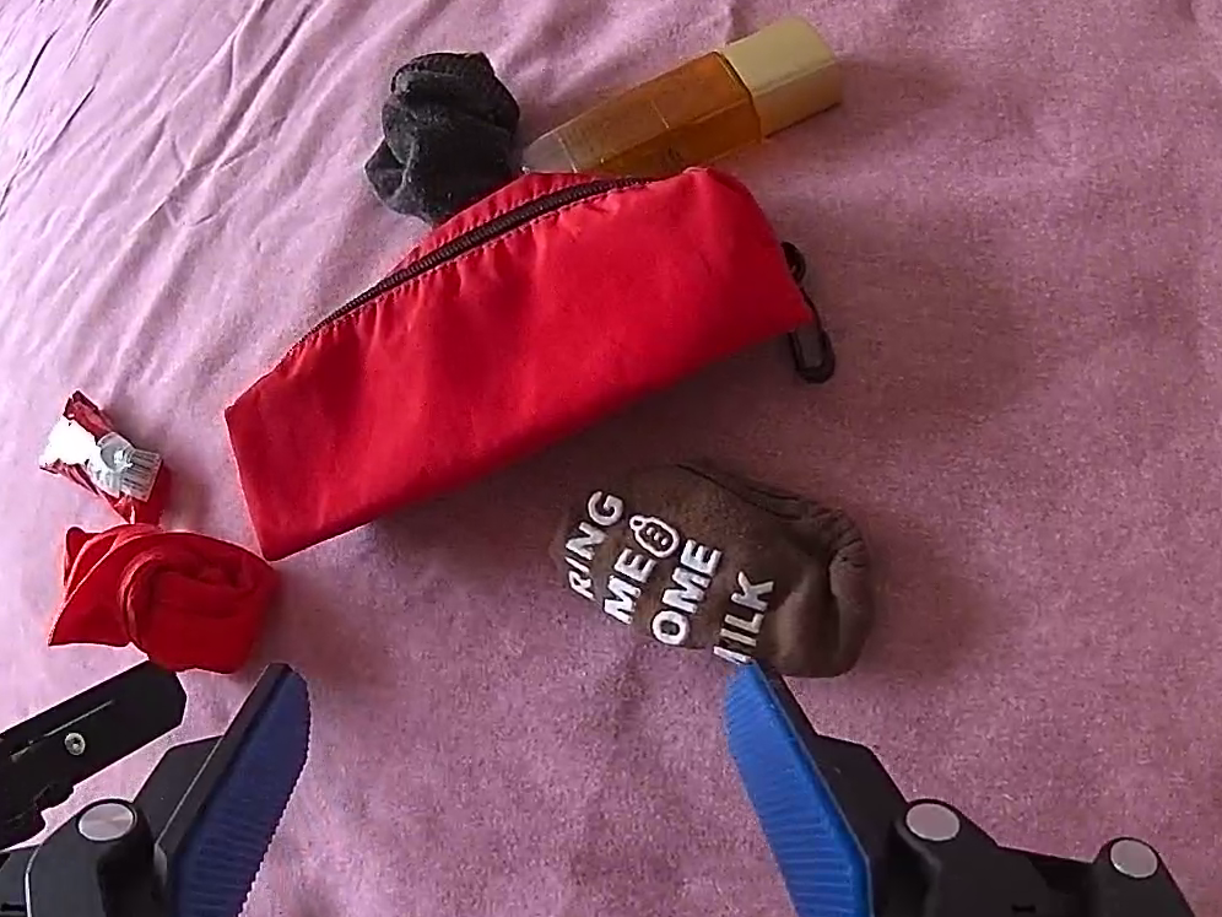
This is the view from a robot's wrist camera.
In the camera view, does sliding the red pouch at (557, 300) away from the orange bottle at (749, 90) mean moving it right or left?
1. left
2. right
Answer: 1
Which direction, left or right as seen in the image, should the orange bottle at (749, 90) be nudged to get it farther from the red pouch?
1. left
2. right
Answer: 2
